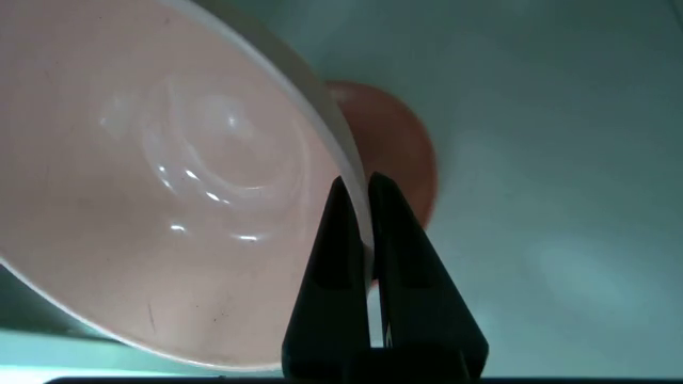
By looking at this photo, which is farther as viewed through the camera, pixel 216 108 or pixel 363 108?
pixel 363 108

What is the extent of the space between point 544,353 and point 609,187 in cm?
8.8

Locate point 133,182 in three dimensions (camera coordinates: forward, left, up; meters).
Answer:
(0.161, 0.096, 0.005)

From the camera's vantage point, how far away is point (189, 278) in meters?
0.16

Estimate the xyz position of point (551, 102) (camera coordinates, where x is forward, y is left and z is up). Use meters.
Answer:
(0.199, -0.122, 0.052)

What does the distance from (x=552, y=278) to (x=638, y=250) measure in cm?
3.9

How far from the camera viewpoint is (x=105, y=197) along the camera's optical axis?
158mm

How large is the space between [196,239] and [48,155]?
0.07 meters

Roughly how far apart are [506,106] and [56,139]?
227 mm

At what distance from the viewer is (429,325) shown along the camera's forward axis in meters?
0.07

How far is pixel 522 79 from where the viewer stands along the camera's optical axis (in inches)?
8.29

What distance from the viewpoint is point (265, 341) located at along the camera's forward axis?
14.1 centimetres

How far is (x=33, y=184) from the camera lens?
0.14 metres

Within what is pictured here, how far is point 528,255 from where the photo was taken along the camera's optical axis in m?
0.17

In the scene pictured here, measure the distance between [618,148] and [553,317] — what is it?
0.310 ft

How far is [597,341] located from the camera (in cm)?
14.8

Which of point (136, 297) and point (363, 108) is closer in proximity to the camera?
point (136, 297)

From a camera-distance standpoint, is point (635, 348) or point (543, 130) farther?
point (543, 130)

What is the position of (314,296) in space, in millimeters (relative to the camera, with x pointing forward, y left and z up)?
(78, 6, -23)

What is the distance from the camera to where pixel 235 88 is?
13.1 cm

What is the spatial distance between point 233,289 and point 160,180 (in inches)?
2.43
